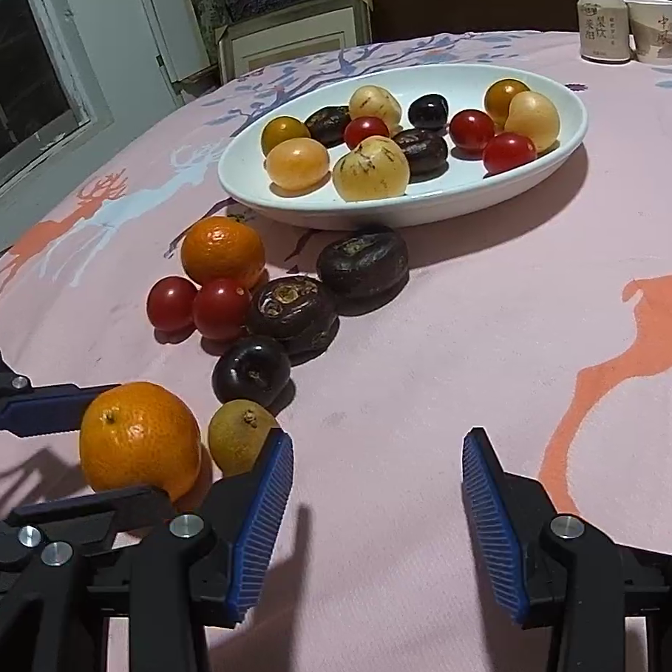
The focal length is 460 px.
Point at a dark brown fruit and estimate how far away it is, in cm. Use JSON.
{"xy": [292, 310], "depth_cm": 18.6}
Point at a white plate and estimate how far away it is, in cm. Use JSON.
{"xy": [464, 189], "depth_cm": 19.8}
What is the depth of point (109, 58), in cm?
115.0
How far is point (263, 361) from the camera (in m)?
0.166
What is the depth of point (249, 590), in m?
0.071
